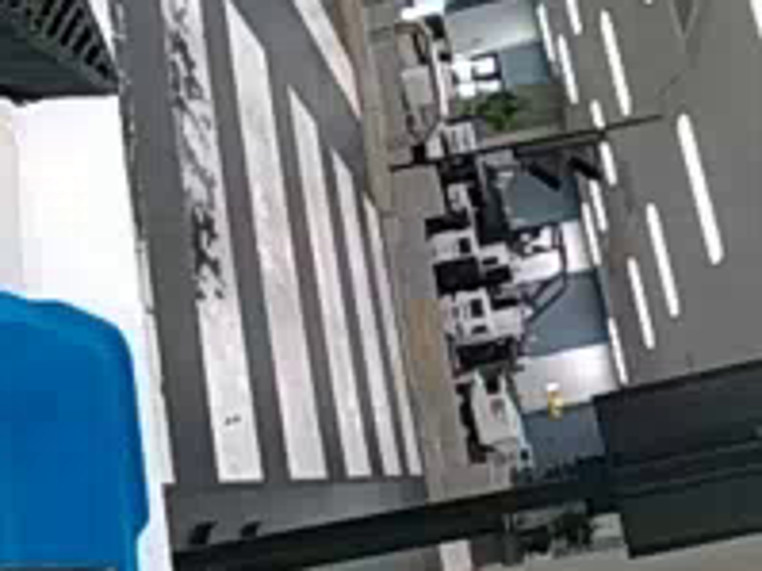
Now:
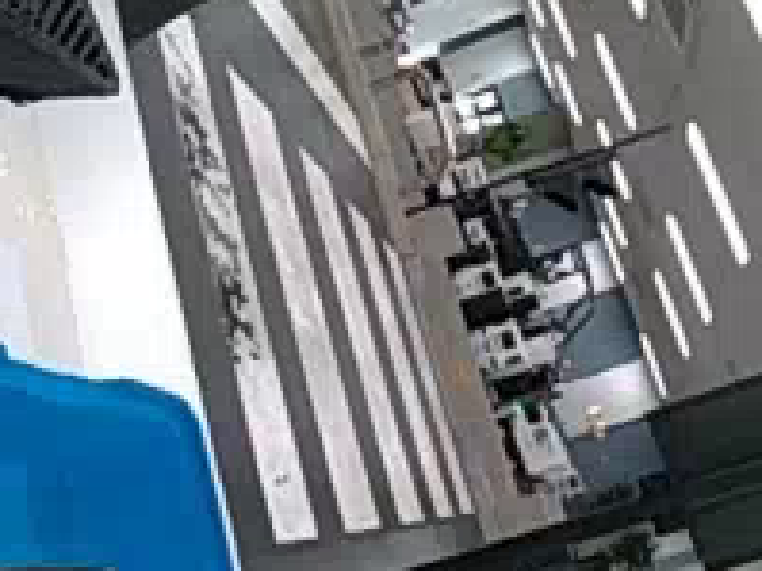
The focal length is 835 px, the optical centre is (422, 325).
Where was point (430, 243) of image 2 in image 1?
[411, 203]
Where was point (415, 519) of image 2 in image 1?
[362, 473]
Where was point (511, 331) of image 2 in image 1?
[480, 300]
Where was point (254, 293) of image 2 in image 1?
[226, 231]
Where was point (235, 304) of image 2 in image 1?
[205, 240]
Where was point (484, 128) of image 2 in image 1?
[479, 94]
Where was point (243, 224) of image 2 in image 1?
[222, 160]
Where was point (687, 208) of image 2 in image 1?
[668, 199]
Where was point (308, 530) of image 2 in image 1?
[253, 472]
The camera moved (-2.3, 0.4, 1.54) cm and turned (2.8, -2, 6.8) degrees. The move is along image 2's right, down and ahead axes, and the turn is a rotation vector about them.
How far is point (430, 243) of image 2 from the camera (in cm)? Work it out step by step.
Match in image 1: (411, 203)
Lens distortion: small
Corrected for the turn = (411, 203) rotated by (-2.8, 2, -6.8) degrees = (428, 245)
Parallax in x = 428 − 430 = -2 px, too small to triangulate
Depth ≈ 732.2 cm
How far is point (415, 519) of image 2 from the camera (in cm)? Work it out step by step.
Match in image 1: (362, 473)
Lens distortion: small
Corrected for the turn = (362, 473) rotated by (-2.8, 2, -6.8) degrees = (411, 520)
Parallax in x = 411 − 415 = -4 px, too small to triangulate
Depth ≈ 454.7 cm
